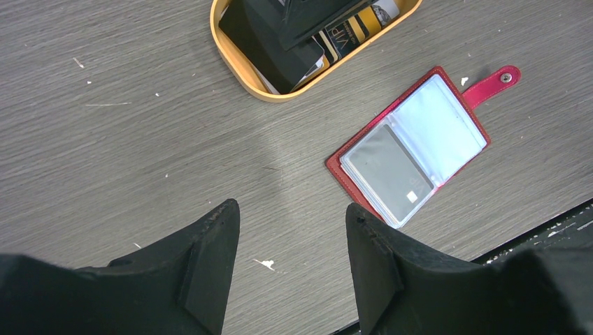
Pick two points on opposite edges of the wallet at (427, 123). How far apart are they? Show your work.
Physical size ≈ 10.0 cm
Edges: (402, 95), (464, 166)
Size in the image = √((464 - 402)² + (166 - 95)²) = 94 px
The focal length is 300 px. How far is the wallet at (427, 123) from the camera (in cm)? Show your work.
Distance = focal length · physical size / size in the image = 300 · 10.0 / 94 = 31.9 cm
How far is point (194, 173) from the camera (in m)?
0.279
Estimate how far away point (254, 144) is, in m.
0.286
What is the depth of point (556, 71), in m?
0.338
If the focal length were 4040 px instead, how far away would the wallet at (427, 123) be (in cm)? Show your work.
Distance = focal length · physical size / size in the image = 4040 · 10.0 / 94 = 429.8 cm
